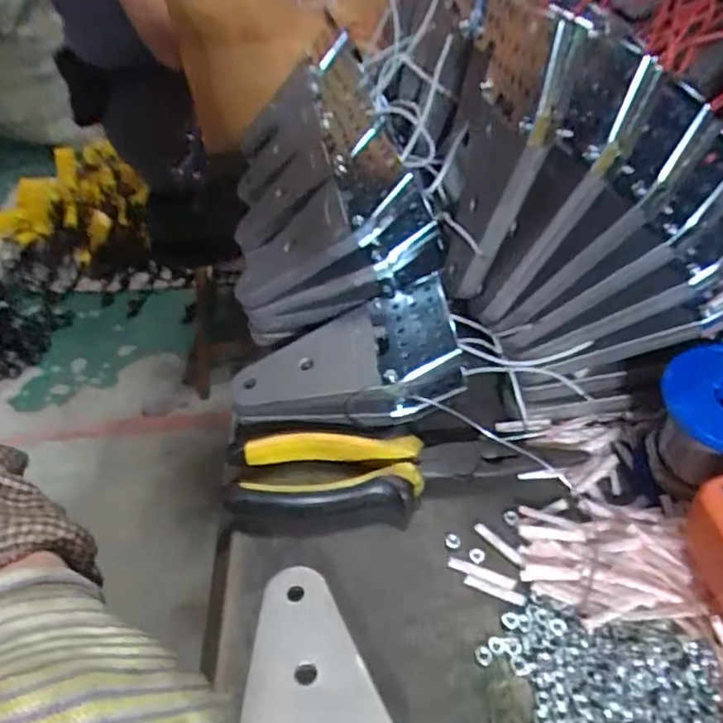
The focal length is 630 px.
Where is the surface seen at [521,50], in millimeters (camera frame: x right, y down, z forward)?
(64, -125, 250)

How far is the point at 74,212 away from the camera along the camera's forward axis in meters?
2.148

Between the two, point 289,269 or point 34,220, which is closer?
point 289,269

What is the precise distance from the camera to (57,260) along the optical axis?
6.812ft

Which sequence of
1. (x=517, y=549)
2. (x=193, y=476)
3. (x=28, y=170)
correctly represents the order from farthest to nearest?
(x=28, y=170) > (x=193, y=476) > (x=517, y=549)

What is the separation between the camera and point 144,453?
1.366 metres

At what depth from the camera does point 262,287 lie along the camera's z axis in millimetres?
391

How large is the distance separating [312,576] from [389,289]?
0.171m

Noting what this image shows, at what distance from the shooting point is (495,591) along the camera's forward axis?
0.289 metres

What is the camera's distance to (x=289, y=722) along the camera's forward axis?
0.235 meters

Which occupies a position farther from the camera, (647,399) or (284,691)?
(647,399)

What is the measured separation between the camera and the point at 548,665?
0.861ft

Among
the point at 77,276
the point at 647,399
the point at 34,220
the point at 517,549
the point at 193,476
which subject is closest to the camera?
the point at 517,549

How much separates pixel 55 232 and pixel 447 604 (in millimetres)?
2227

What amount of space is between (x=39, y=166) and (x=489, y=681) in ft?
8.974

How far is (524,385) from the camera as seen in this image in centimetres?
34.2

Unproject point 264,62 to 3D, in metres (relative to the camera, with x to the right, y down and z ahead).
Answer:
(-0.086, -0.264, 0.552)

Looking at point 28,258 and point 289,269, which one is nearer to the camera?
point 289,269

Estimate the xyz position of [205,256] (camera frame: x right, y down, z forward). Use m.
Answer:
(-0.301, -0.204, 1.209)

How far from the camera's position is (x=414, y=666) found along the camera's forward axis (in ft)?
0.891

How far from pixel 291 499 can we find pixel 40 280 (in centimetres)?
198.9

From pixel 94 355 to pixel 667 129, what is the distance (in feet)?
5.843

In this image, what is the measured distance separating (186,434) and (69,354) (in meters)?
0.590
